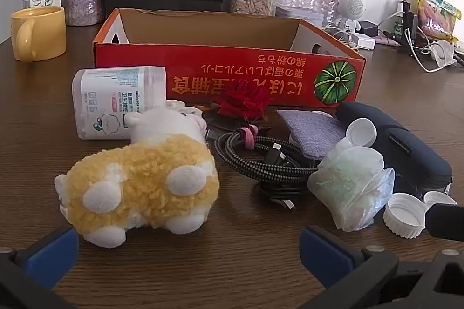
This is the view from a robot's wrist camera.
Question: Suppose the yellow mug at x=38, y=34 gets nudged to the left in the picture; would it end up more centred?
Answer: No

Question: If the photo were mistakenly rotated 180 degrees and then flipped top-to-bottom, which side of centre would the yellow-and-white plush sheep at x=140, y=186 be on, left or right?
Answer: Right

